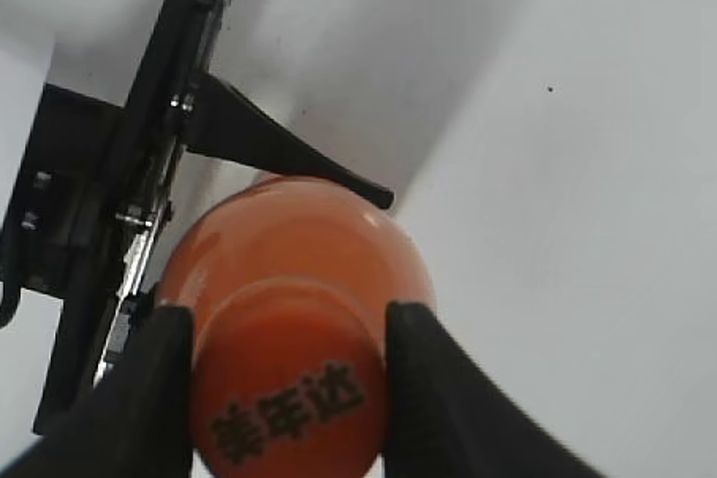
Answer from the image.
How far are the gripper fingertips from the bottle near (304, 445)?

~0.014 m.

